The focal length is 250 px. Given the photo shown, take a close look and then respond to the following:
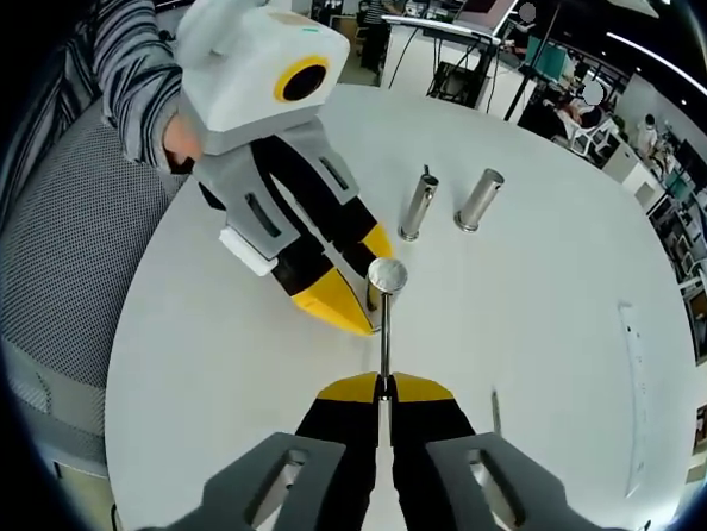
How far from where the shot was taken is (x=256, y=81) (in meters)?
0.071

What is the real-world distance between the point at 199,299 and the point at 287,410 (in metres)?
0.107

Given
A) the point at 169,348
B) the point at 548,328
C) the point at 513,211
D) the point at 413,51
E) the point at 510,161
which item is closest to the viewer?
the point at 169,348

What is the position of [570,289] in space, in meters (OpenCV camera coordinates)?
(0.241, 0.028, 0.203)

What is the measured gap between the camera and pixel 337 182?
14.8cm

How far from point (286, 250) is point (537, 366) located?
0.214 m

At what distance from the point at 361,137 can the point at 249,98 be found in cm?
24.8

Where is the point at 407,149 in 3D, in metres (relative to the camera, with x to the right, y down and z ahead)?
(0.068, -0.149, 0.294)

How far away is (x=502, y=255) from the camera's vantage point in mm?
218

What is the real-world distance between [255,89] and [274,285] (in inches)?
5.42

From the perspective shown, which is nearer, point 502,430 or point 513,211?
point 502,430

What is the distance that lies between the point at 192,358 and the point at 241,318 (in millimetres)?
51

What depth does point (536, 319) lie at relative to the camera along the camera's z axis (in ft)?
0.602

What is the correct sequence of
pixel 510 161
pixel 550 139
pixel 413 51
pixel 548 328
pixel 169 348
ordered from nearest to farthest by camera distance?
pixel 169 348 → pixel 548 328 → pixel 510 161 → pixel 413 51 → pixel 550 139

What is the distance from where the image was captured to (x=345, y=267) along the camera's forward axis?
19.6 cm

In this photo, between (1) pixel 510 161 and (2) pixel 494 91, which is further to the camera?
(2) pixel 494 91

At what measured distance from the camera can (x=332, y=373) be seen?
0.507 feet

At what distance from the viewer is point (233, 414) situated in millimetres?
132

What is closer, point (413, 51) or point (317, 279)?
point (317, 279)

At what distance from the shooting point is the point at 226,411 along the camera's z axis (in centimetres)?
13.2

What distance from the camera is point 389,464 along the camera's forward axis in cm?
12.3

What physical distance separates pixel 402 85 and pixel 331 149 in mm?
2034

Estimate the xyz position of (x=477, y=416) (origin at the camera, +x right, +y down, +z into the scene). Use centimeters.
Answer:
(8.7, 10.9, 14.1)
